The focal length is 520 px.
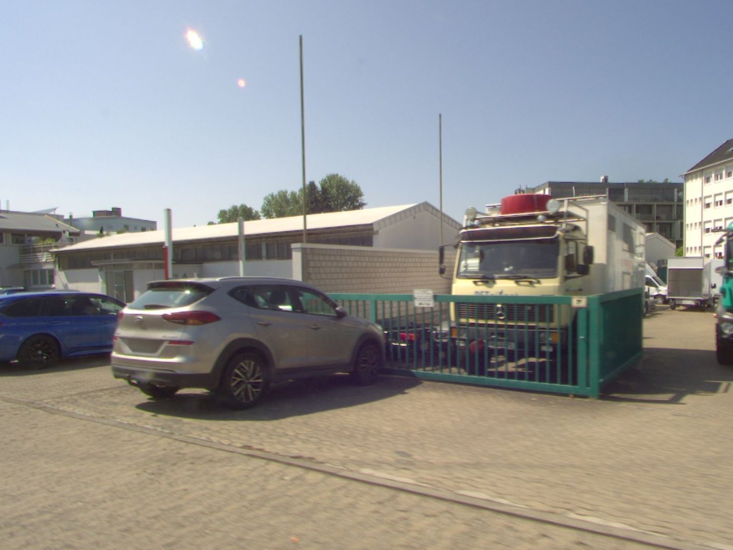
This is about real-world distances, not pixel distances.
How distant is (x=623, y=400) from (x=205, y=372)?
19.9 feet

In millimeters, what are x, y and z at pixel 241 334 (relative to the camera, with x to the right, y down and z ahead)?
(-1515, 704, 6488)

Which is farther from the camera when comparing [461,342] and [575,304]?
[461,342]

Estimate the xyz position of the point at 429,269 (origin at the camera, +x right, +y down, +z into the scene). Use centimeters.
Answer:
(189, -14, 1546)

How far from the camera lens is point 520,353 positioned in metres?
8.66

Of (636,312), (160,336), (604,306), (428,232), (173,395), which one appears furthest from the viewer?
(428,232)

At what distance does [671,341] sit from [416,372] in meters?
11.7

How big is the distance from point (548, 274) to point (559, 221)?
137 cm

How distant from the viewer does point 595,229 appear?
394 inches

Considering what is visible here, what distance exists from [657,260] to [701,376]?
47714mm

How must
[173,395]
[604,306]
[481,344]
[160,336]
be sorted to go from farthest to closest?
1. [481,344]
2. [604,306]
3. [173,395]
4. [160,336]

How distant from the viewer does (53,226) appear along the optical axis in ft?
134

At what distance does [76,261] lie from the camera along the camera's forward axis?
3597 cm

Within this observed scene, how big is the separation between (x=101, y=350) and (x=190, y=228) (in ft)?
75.6

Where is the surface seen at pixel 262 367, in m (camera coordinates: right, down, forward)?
(-1.32, 1.14, 6.75)

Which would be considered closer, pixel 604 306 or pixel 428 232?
pixel 604 306

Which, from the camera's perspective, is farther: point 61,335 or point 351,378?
point 61,335

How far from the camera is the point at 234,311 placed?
6586 millimetres

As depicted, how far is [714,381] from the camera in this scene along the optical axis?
373 inches

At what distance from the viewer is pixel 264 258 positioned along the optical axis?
25.6m

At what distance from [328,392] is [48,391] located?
4.06 meters

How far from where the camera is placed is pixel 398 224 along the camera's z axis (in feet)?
74.8

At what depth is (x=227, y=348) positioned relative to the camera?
6.30 m
